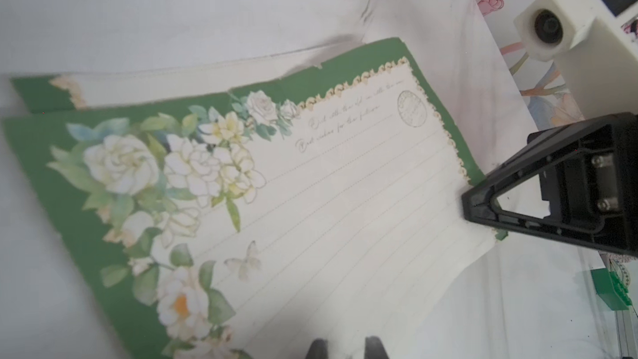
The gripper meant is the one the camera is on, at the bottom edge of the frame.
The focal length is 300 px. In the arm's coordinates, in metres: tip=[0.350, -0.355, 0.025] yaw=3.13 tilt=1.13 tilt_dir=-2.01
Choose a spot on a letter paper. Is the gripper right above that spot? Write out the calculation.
Letter paper: at (341, 203)
Where the gripper would land: (323, 356)
Error right in the picture ≈ 0.002 m
Error up in the picture ≈ 0.054 m
Picture right, in the arm's axes = (cos(yaw), sin(yaw)) = (cos(3.13), sin(3.13)) = (-1.000, 0.012)
Picture up, in the arm's axes = (-sin(yaw), cos(yaw)) = (-0.012, -1.000)
Move = error right × picture right + error up × picture up = 0.002 × (-1.000, 0.012) + 0.054 × (-0.012, -1.000) = (-0.003, -0.054) m
New position = tip + move = (0.350, -0.355) + (-0.003, -0.054) = (0.347, -0.409) m
Length of the move = √((-0.003)² + (-0.054)²) = 0.054 m
Lined up (within 0.02 m)? 0.054 ≥ 0.02, so no
